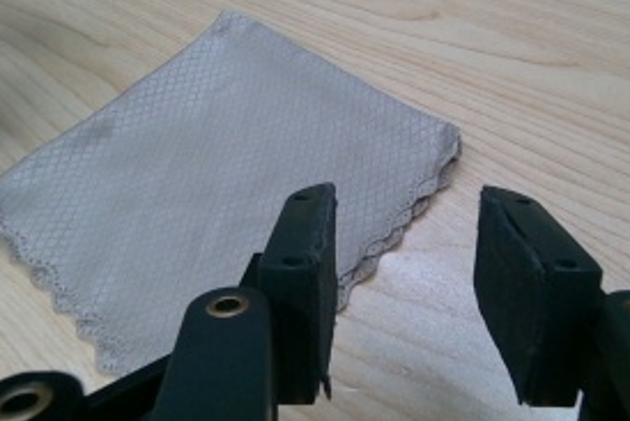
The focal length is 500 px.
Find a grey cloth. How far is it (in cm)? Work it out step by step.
Position in the image: (132, 210)
Edges: (70, 312), (377, 90)
Apparent span = √((377 - 70)² + (312 - 90)²) = 379 px
Real span ≈ 13.2 cm
Distance from the camera = focal length · real span / apparent span = 500 · 13.2 / 379 = 17.4 cm
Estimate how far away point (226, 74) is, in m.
0.208
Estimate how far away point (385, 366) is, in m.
0.138
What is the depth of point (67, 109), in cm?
21.0
